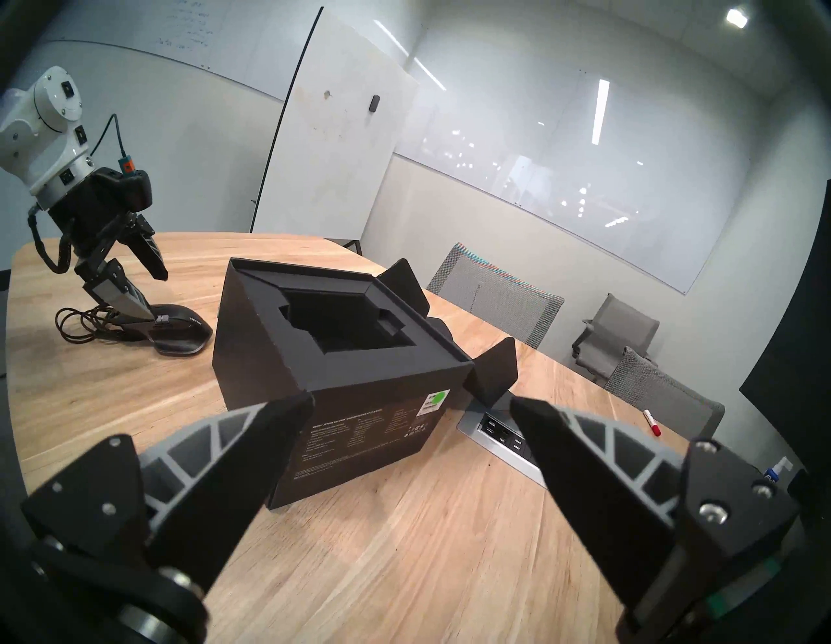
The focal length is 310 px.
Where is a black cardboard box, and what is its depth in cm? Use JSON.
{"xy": [324, 332], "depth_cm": 42.9}
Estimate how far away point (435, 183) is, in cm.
279.6
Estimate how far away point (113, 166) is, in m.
1.310
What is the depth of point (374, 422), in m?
0.293
